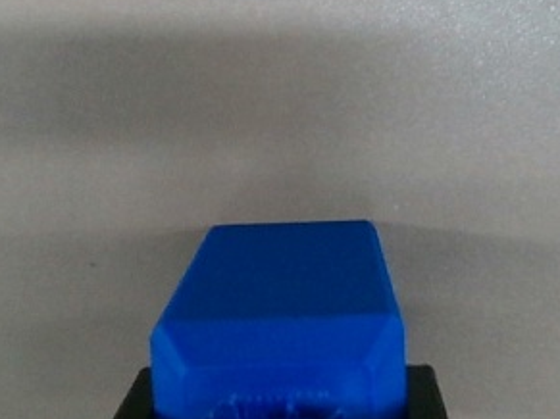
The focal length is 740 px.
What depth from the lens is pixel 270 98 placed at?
0.196 meters

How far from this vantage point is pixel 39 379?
0.218 metres

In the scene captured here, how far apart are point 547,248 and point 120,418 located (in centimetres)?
12.2

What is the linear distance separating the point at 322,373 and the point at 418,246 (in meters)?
0.076

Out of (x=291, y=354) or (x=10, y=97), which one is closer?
(x=291, y=354)

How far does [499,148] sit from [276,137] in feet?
0.196

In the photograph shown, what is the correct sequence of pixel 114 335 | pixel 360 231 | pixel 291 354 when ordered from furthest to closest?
1. pixel 114 335
2. pixel 360 231
3. pixel 291 354

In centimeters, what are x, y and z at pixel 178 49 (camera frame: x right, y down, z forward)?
(-2.7, -4.3, 19.5)

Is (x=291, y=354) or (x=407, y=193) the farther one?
(x=407, y=193)

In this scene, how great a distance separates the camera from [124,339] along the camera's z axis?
0.213 metres

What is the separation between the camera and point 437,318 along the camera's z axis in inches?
8.08

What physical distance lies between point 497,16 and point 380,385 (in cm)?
10.5

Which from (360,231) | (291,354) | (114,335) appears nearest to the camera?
(291,354)

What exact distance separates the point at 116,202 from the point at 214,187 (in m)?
0.027

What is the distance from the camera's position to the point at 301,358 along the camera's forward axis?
0.446ft

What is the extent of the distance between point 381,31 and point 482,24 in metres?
0.026

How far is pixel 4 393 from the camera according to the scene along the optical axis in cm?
21.9

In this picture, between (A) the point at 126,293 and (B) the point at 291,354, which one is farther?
(A) the point at 126,293

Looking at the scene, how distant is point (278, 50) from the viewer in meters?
0.193

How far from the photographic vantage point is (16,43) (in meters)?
0.198

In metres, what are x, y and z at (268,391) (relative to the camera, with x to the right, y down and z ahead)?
(-0.002, 0.032, 0.136)

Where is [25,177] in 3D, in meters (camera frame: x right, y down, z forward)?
(-0.068, -0.009, 0.206)

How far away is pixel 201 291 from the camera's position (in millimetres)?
161
